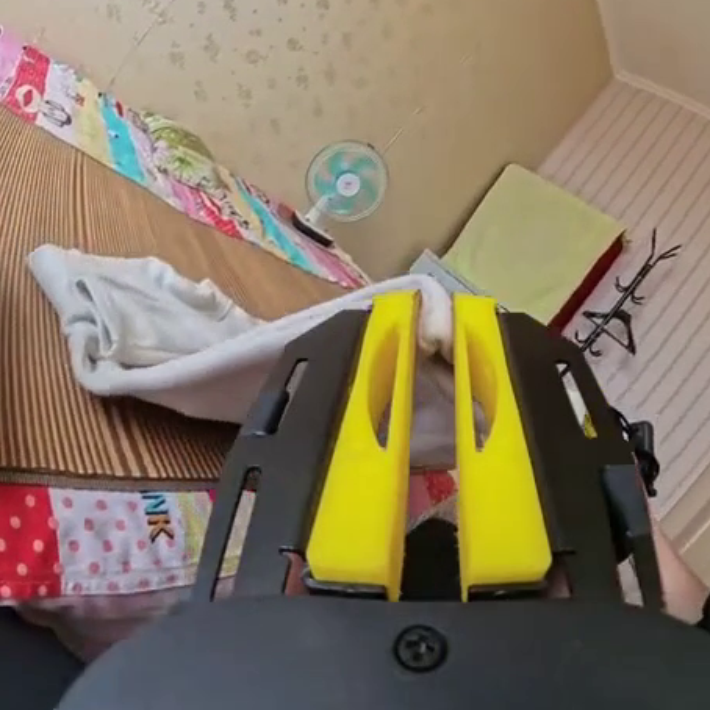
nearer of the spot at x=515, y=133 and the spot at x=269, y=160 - the spot at x=269, y=160
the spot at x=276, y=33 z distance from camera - 5.3 feet
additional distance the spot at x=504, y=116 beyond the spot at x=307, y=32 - 3.0 feet
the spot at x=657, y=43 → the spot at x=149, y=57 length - 10.5 feet
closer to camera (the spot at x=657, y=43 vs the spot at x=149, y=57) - the spot at x=149, y=57
